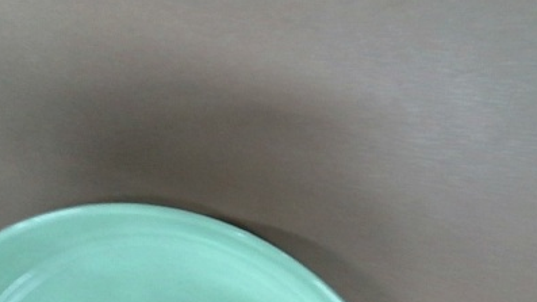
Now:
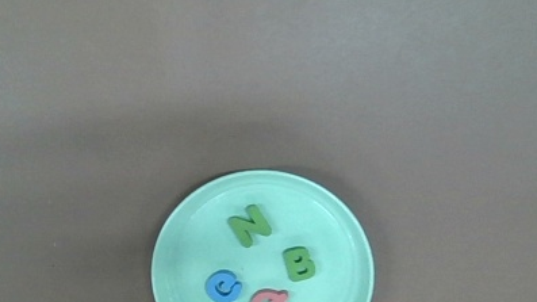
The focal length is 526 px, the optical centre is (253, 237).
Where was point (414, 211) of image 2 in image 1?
out of view
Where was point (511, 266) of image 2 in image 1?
out of view
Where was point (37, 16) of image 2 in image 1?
out of view
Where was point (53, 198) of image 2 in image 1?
out of view
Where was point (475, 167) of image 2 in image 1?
out of view
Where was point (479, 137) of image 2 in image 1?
out of view
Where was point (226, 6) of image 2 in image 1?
out of view
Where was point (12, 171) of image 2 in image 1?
out of view
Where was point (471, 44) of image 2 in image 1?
out of view
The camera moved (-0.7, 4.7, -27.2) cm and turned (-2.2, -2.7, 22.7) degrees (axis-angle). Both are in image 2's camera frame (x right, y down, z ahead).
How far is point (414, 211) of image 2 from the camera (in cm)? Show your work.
Same point in image 1: out of view, so can't triangulate
Depth by eye ~ 46.9 cm
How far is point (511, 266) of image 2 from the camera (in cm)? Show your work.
Same point in image 1: out of view, so can't triangulate
Depth by eye ~ 48.0 cm
